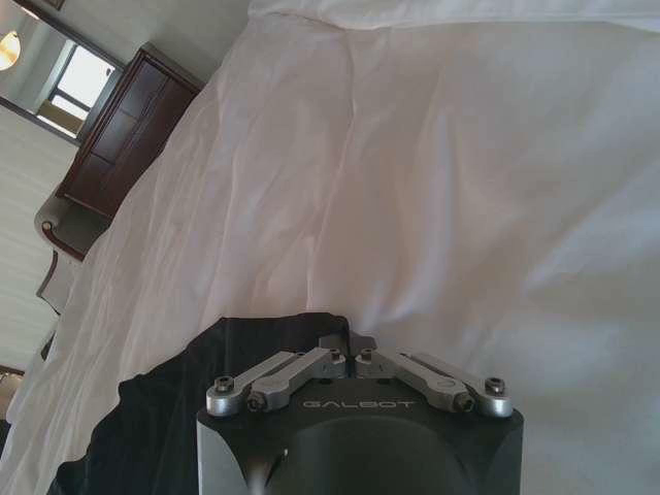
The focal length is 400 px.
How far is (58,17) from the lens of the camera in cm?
259.5

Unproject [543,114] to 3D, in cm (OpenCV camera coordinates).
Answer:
(10.6, -6.6, 19.4)

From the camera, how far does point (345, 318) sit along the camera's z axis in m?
0.229

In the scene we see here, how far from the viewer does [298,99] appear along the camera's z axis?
1.574ft

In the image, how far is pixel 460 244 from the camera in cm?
19.5

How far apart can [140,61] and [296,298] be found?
2.706 metres

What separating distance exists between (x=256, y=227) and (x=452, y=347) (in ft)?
0.908

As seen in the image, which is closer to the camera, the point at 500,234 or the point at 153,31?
the point at 500,234

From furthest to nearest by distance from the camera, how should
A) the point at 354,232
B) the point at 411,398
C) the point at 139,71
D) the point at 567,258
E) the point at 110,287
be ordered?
the point at 139,71 > the point at 110,287 > the point at 354,232 > the point at 567,258 > the point at 411,398

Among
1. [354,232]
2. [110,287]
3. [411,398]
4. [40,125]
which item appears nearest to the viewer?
[411,398]

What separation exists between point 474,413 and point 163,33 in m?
3.321

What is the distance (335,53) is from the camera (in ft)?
1.586

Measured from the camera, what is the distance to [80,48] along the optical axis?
8.819 ft

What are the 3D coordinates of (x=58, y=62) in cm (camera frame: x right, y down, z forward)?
(-179.9, -127.2, 269.4)

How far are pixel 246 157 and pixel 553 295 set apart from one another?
424 mm

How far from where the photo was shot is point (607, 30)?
18.8 cm

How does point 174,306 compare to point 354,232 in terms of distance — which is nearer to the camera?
point 354,232

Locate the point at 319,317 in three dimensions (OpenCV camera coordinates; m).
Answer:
(-0.004, 0.040, 0.242)

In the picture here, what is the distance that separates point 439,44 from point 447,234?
6.66 inches

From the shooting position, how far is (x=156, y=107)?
260.0 cm

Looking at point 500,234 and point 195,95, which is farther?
point 195,95

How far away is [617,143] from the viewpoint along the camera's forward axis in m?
0.162

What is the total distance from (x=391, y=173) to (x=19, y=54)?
334.9cm
